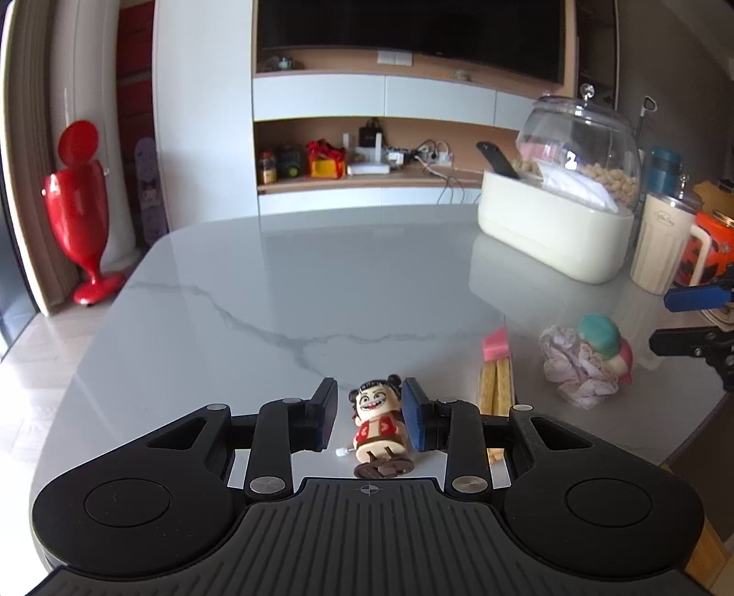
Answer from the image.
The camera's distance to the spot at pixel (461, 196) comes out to 158.9 cm.
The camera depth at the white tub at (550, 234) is 39.7 cm.
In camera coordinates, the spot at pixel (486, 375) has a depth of 21.0 cm.
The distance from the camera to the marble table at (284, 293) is 33.8 cm.
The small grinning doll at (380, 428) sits 15.5 cm from the camera.
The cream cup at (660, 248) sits 33.6 cm from the camera.
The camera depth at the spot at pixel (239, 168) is 130.5 cm.
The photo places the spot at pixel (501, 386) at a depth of 19.2 cm.
